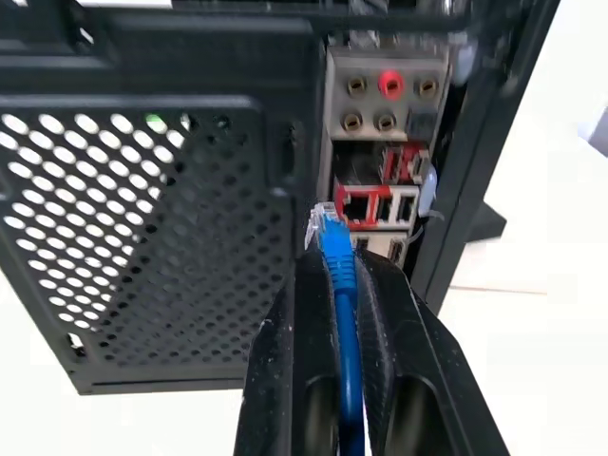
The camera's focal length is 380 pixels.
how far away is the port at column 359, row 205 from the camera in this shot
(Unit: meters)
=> 0.152 m or so.
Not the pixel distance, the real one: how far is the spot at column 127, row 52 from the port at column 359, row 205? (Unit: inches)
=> It comes to 3.8 in.
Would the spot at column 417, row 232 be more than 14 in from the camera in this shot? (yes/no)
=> no
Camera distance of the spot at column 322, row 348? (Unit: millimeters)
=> It's roughly 61 mm from the lens.
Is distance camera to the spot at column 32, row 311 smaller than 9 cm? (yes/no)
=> no
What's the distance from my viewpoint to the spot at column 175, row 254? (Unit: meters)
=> 0.156 m.
